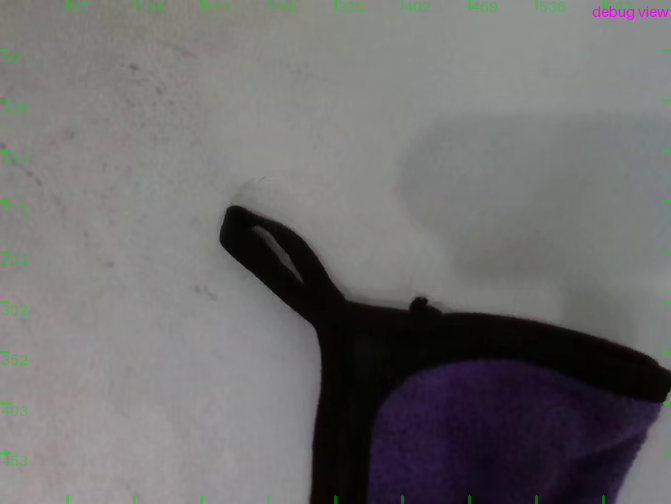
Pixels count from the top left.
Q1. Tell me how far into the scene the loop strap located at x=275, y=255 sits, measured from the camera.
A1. About 208 mm

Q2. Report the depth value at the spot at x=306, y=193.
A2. About 214 mm

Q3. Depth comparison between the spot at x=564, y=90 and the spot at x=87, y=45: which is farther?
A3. The spot at x=564, y=90

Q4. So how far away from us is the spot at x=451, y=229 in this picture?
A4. About 225 mm

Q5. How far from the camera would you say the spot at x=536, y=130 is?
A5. About 235 mm

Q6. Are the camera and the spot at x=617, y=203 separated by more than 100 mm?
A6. Yes

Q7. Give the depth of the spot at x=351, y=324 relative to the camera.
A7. About 211 mm

